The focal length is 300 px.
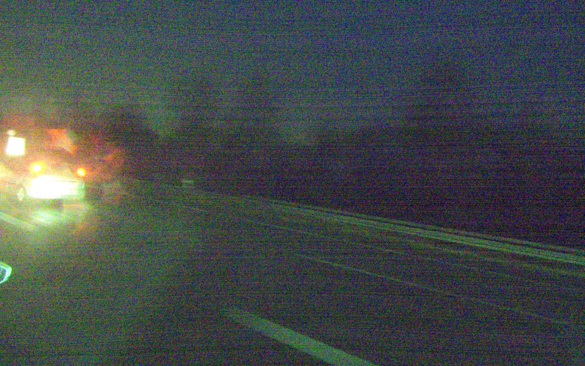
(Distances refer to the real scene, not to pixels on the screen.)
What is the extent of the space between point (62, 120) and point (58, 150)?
381cm

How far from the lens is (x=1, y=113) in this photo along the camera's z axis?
36.0 m

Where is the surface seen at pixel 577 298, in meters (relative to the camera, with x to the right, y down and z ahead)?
(6.50, 2.37, 6.89)

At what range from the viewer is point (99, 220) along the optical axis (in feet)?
27.2

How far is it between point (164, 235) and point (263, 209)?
10979 mm

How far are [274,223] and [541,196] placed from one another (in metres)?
14.8

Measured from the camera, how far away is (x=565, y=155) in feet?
55.7

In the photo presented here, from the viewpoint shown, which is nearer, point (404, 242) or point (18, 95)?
point (404, 242)

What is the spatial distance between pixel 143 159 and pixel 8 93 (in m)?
18.7

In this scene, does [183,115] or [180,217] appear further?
[183,115]

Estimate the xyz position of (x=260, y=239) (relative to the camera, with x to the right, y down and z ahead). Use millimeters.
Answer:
(-984, 1360, 8824)

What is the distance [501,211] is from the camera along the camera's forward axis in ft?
56.6

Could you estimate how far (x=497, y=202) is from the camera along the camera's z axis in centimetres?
1731

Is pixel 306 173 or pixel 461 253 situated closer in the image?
pixel 461 253

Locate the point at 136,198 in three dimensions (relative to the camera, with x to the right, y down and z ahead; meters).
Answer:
(-8.73, 0.40, 16.71)

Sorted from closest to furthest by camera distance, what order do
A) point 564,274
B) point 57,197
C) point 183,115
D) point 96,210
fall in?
point 57,197 < point 96,210 < point 564,274 < point 183,115

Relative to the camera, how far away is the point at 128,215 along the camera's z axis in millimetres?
9626

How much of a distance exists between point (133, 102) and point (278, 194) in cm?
2397

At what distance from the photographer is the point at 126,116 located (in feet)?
115

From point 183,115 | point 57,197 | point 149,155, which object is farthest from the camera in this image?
point 149,155

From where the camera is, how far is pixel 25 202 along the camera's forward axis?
31.5 ft

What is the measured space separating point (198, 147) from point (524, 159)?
28.1m

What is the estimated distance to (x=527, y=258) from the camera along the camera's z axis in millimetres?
11682
